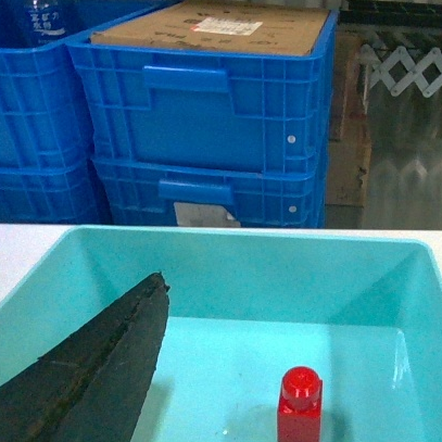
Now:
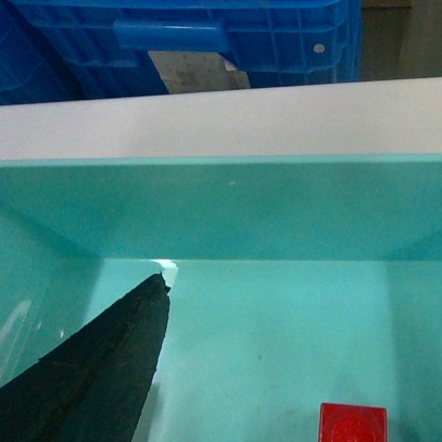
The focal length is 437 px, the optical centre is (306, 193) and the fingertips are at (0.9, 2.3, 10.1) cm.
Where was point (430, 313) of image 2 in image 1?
[355, 353]
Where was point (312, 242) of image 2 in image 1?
[281, 303]
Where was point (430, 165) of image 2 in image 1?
[348, 243]
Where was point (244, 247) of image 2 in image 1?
[237, 306]
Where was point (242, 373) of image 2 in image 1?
[228, 383]
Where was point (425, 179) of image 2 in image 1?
[347, 252]
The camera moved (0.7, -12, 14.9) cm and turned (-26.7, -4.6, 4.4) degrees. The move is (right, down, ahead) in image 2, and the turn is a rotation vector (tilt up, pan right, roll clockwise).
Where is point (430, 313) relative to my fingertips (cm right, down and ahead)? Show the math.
Same point in image 1: (355, 353)
Lens distortion: small
Without the rotation = (355, 353) rotated by (26.7, 4.6, -4.4) degrees = (392, 138)
Disparity in y = 138 - 313 = -175 px
Pixels from centre = 138 - 193 = -55 px
Depth = (focal length * move down - pixels from centre * move ahead) / disparity = (437 * (-12) - (-55) * 14.9) / (-175) = (-5244 - (-819.5)) / (-175) = -4424.5 / (-175) = 25.3 cm
Right of the camera = (x - centre x) * depth / focal length = (430 - 306) * 25.3 / 437 = 7.2 cm
Down from the camera = (y - centre y) * depth / focal length = (313 - 193) * 25.3 / 437 = 6.9 cm
From the fingertips = (right, down, depth) - fingertips = (7.2, 6.9, 25.3) - (0.9, 2.3, 10.1) = (6.3, 4.6, 15.2) cm
Would the fingertips close on that exact spot? no
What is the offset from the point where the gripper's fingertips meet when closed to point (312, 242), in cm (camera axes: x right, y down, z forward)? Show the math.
Same point in image 1: (281, 303)
Lens distortion: small
Without the rotation = (281, 303) rotated by (26.7, 4.6, -4.4) degrees = (317, 96)
Disparity in y = 96 - 242 = -146 px
Pixels from centre = 96 - 193 = -97 px
Depth = (focal length * move down - pixels from centre * move ahead) / disparity = (437 * (-12) - (-97) * 14.9) / (-146) = (-5244 - (-1445.3)) / (-146) = -3798.7 / (-146) = 26.0 cm
Right of the camera = (x - centre x) * depth / focal length = (312 - 306) * 26.0 / 437 = 0.4 cm
Down from the camera = (y - centre y) * depth / focal length = (242 - 193) * 26.0 / 437 = 2.9 cm
From the fingertips = (right, down, depth) - fingertips = (0.4, 2.9, 26.0) - (0.9, 2.3, 10.1) = (-0.5, 0.6, 15.9) cm
Would the fingertips close on that exact spot? no
